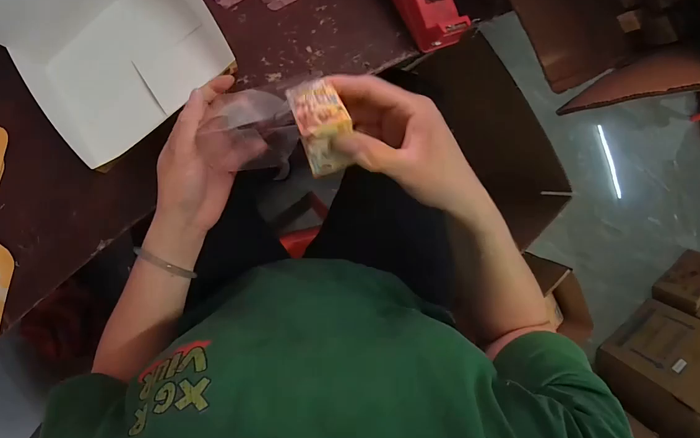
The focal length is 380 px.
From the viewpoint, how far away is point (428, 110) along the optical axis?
0.890ft

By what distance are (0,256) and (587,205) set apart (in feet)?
5.09

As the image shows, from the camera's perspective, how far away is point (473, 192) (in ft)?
0.96

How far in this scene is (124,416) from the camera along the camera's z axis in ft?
0.68

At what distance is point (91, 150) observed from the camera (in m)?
0.36

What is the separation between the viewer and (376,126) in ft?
1.01

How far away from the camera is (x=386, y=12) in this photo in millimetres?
442

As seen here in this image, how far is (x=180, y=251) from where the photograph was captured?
0.32 m

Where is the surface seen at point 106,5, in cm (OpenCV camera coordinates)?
(-30.2, -28.6, 36.0)

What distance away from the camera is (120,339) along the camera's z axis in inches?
12.03

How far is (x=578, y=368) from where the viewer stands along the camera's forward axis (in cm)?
26.3

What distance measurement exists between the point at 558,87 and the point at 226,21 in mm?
466

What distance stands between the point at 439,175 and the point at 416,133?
0.03 meters

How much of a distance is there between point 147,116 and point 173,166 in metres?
0.14

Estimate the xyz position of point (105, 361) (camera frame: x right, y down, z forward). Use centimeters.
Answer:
(-24.0, 14.0, 30.1)

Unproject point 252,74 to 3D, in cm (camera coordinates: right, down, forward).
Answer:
(-11.2, -17.3, 41.7)
